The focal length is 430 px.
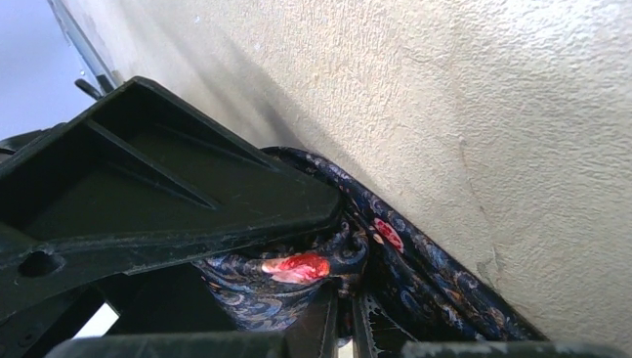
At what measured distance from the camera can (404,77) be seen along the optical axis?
0.089 metres

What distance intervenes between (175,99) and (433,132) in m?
0.090

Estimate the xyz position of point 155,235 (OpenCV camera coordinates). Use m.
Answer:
(-0.043, 0.015, 0.118)

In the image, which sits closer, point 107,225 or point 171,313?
point 107,225

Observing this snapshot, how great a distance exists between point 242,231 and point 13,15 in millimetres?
717

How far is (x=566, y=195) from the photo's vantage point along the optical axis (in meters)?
0.068

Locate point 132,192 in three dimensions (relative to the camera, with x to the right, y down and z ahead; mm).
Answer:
(-55, 4, 132)

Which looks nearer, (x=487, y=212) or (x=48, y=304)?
(x=487, y=212)

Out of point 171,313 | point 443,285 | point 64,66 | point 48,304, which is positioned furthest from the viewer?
point 64,66

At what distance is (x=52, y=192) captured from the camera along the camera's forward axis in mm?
129

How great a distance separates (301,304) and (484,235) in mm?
68

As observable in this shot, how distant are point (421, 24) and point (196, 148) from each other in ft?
0.296

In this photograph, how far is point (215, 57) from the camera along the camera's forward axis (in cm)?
18.6

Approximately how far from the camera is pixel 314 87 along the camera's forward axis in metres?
0.125

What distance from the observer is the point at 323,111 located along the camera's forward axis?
0.412 ft

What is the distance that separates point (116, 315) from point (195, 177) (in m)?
0.084

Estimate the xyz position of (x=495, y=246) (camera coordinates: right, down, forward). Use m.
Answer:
(0.039, 0.015, 0.088)

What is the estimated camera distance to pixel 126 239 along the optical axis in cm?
11.5

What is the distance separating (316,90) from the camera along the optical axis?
0.124 metres

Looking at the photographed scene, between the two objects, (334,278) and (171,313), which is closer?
(334,278)

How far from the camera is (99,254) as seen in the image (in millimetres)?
114

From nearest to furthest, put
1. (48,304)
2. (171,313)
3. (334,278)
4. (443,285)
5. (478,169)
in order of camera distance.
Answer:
(478,169) → (443,285) → (334,278) → (48,304) → (171,313)

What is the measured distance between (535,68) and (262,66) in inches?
4.06
